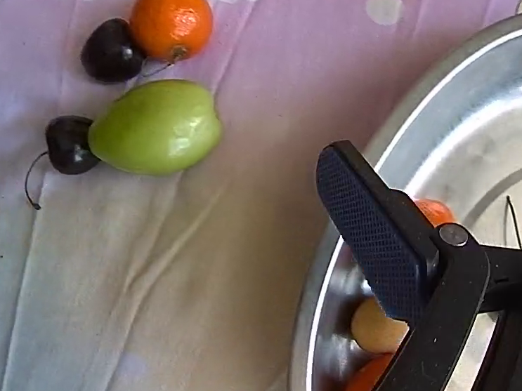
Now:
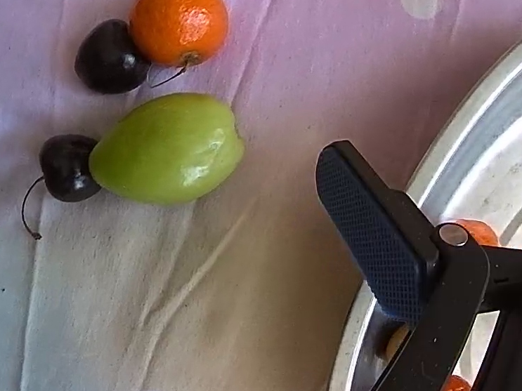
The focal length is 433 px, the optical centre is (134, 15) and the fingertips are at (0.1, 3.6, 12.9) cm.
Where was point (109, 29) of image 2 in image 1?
[111, 26]
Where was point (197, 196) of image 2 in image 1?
[181, 168]
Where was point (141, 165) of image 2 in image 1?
[133, 134]
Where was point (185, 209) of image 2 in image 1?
[170, 183]
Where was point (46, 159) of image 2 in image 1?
[51, 136]
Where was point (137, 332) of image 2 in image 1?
[121, 297]
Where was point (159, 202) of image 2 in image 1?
[147, 171]
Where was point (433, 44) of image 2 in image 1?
[393, 46]
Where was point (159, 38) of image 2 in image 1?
[152, 32]
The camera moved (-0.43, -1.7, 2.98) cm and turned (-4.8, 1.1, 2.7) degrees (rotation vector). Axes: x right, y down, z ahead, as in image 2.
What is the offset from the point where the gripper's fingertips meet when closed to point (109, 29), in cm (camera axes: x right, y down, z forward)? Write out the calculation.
Match in image 1: (111, 26)
Lens distortion: small
Without the rotation = (111, 26) rotated by (4.8, -1.1, -2.7) degrees = (102, -9)
Shift in y = -9 - 29 = -38 px
Pixels from centre = -9 - 15 = -24 px
Depth = (focal length * move down - pixels from centre * move ahead) / shift = (433 * (-1.7) - (-24) * 2.98) / (-38) = (-736.1 - (-71.52)) / (-38) = -664.58 / (-38) = 17.5 cm
Right of the camera = (x - centre x) * depth / focal length = (109 - 134) * 17.5 / 433 = -1.0 cm
Down from the camera = (y - centre y) * depth / focal length = (29 - 15) * 17.5 / 433 = 0.6 cm
From the fingertips = (right, down, depth) - fingertips = (-1.0, 0.6, 17.5) - (0.1, 3.6, 12.9) = (-1.1, -3.0, 4.6) cm
Would the fingertips close on that exact spot? no
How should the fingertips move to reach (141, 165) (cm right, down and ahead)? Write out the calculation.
Match in image 1: (133, 134)
Lens distortion: small
Without the rotation = (133, 134) rotated by (4.8, -1.1, -2.7) degrees = (129, 96)
Shift in y = 96 - 165 = -69 px
Pixels from centre = 96 - 15 = 81 px
Depth = (focal length * move down - pixels from centre * move ahead) / shift = (433 * (-1.7) - 81 * 2.98) / (-69) = (-736.1 - 241.38) / (-69) = -977.48 / (-69) = 14.2 cm
Right of the camera: about 0.2 cm
Down from the camera: about 5.1 cm
From the fingertips = (right, down, depth) - fingertips = (0.2, 5.1, 14.2) - (0.1, 3.6, 12.9) = (0.1, 1.5, 1.3) cm
Would the fingertips close on that exact spot? maybe
